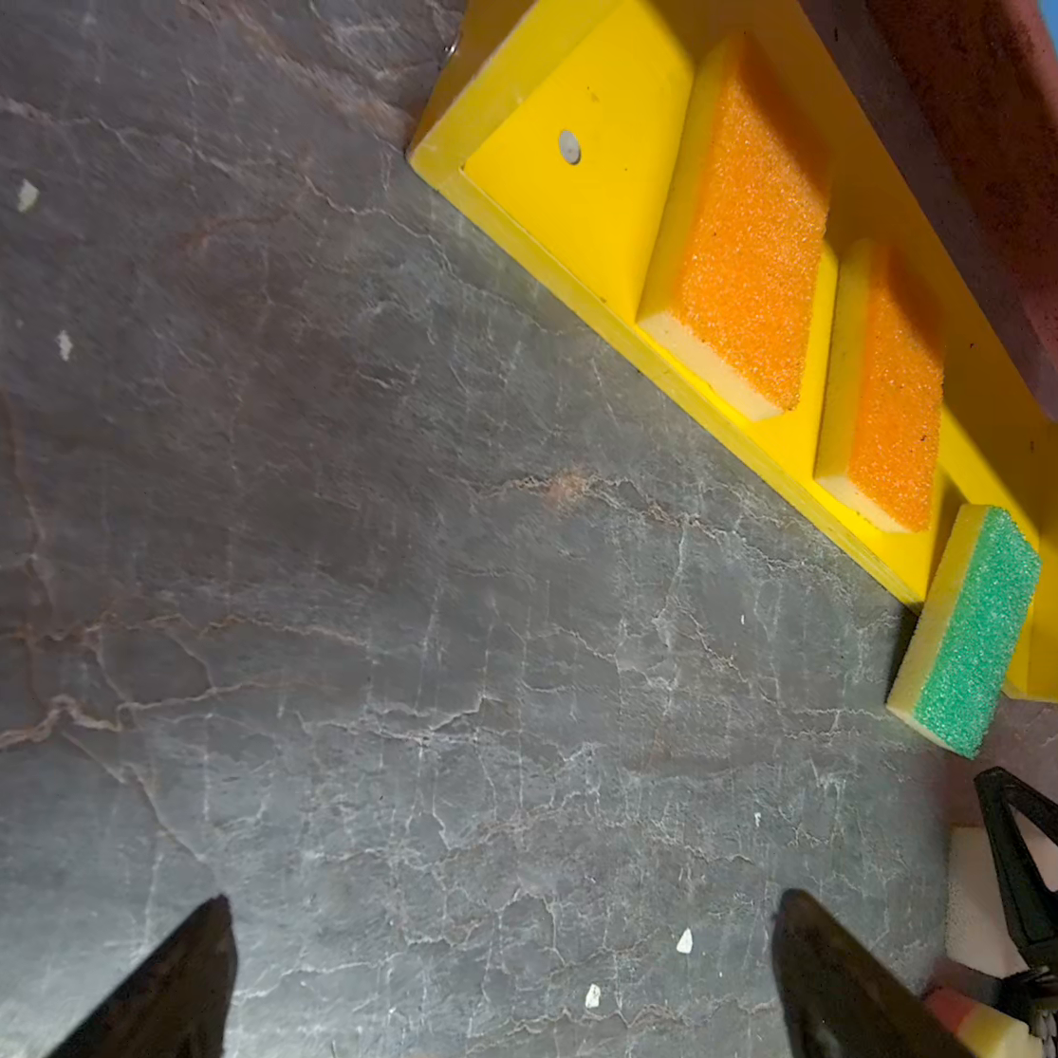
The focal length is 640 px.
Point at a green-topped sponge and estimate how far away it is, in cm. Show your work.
Pixel: (951, 674)
Opposite edges: (928, 737), (1011, 517)
Apparent size = sqrt((1011 - 928)^2 + (737 - 517)^2) = 235 px
Physical size ≈ 13.1 cm
Depth = focal length * physical size / apparent size = 640 * 13.1 / 235 = 35.7 cm
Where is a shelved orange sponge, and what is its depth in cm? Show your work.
Pixel: (730, 282)
Opposite edges: (713, 389), (785, 96)
Apparent size = sqrt((785 - 713)^2 + (389 - 96)^2) = 302 px
Physical size ≈ 11.3 cm
Depth = focal length * physical size / apparent size = 640 * 11.3 / 302 = 23.9 cm
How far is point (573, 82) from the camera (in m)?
0.21
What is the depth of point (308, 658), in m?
0.17
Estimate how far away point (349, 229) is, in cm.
17.6
